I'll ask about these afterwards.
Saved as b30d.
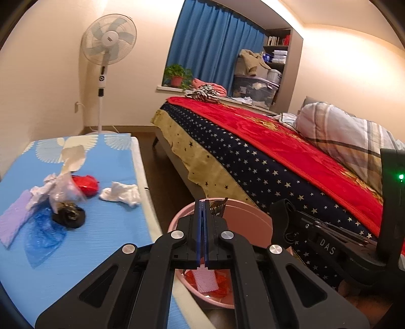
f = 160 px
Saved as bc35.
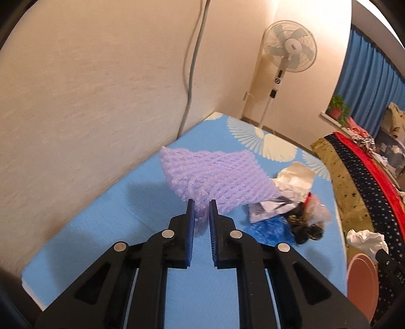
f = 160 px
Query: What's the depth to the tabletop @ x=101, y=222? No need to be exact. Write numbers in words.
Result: Sixteen centimetres.
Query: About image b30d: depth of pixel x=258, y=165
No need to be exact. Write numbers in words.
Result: Thirty-six centimetres.
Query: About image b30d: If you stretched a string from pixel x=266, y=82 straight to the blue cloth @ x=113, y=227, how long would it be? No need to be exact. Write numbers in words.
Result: Two hundred forty-eight centimetres.
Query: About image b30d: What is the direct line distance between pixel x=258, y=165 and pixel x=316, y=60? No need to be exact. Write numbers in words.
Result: Two hundred ninety-nine centimetres.
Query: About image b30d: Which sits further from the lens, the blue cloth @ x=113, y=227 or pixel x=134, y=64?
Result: Pixel x=134, y=64.
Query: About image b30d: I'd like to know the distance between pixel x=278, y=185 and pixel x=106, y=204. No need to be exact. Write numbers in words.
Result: Thirty-six centimetres.
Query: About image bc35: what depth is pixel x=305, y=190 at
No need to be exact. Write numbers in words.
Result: Twenty-seven centimetres.
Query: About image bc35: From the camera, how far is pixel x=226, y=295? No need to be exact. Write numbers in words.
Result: Thirteen centimetres.
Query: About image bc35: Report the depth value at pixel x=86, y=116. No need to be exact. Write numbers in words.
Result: Thirteen centimetres.
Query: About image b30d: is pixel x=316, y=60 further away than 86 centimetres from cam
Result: Yes.
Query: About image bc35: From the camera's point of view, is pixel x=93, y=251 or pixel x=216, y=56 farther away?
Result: Pixel x=216, y=56.
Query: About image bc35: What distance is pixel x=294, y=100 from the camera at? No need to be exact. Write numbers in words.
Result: One hundred twenty-one centimetres.
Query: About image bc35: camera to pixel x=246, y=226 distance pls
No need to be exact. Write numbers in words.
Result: Twenty-two centimetres.
